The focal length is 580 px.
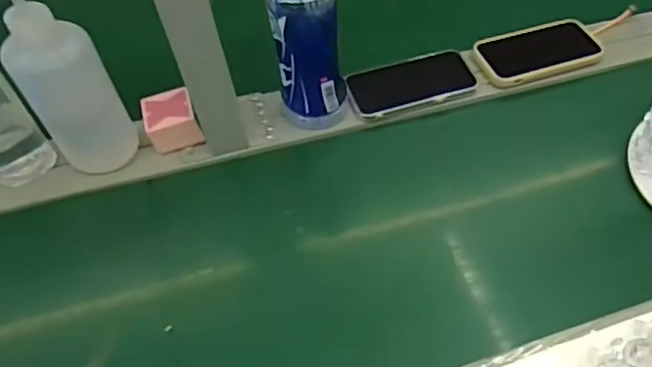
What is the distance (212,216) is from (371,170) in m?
0.18

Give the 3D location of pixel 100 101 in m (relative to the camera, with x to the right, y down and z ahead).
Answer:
(-0.207, -0.074, 0.608)

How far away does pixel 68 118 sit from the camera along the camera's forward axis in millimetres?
601

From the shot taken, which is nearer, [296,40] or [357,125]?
[296,40]

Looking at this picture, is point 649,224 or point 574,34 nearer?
point 649,224

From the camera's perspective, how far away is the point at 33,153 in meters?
0.64

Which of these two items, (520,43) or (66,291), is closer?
(66,291)

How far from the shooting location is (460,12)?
1265 mm

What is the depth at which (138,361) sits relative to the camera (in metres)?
0.52

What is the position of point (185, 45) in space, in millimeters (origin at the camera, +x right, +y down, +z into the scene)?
(-118, -119, 557)

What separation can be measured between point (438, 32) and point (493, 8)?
13.3cm

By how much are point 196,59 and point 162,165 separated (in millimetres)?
141

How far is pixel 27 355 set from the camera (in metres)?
0.50

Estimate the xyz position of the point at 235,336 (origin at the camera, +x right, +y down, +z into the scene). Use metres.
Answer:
(-0.084, 0.149, 0.569)

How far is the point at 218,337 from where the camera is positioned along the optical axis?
0.56 m

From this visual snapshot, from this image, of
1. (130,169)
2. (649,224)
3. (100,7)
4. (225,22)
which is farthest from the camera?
(225,22)

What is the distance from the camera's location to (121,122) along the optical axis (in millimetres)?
633

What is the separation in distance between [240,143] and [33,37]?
0.20m

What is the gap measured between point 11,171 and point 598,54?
0.66m

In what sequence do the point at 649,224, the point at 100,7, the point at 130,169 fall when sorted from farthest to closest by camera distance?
the point at 100,7 > the point at 130,169 > the point at 649,224

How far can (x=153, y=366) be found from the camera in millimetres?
514

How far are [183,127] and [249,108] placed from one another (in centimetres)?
8.3

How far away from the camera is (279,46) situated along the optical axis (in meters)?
0.60
